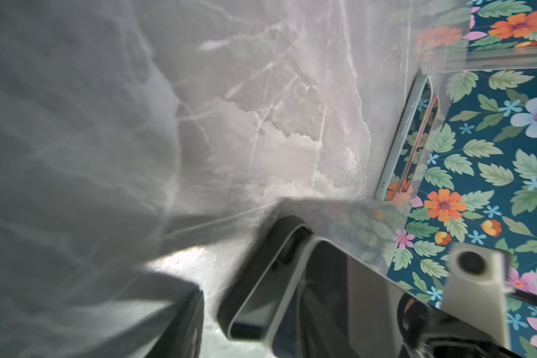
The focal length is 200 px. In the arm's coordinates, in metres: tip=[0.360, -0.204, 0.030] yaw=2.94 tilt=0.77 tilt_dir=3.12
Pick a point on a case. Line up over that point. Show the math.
Case: at (250, 277)
Spot straight below the gripper: (227, 279)
Offset right in the picture ~ 0.012 m
Offset up in the picture ~ -0.003 m
Picture right, in the arm's axes = (cos(yaw), sin(yaw)) = (cos(2.94), sin(2.94)) = (-0.980, 0.200)
Picture up, in the arm's axes = (-sin(yaw), cos(yaw)) = (-0.200, -0.980)
Move = offset right * picture right + offset up * picture up = 0.012 * (-0.980, 0.200) + (-0.003) * (-0.200, -0.980) = (-0.011, 0.005) m
Target = tip + move = (0.360, -0.204) + (-0.011, 0.005) = (0.349, -0.199) m
Distance to move = sqrt((-0.011)**2 + 0.005**2) = 0.012 m
Already lined up (within 0.02 m)? 0.012 < 0.02, so yes
